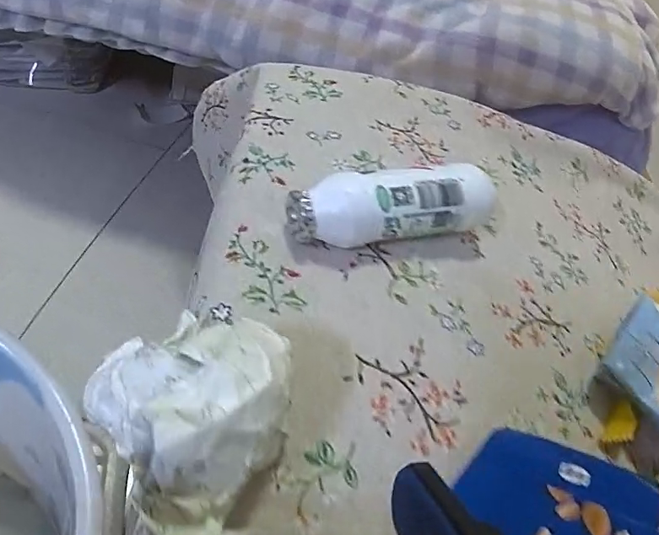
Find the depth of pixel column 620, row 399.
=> Approximately 26.1 centimeters.
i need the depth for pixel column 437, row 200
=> Approximately 26.2 centimeters.
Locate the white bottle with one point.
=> column 395, row 206
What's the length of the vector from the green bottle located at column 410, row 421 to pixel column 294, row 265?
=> There isn't a green bottle in this view.
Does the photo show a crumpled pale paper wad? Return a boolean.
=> True
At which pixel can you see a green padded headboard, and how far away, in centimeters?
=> I can't answer that: there isn't a green padded headboard in the photo.
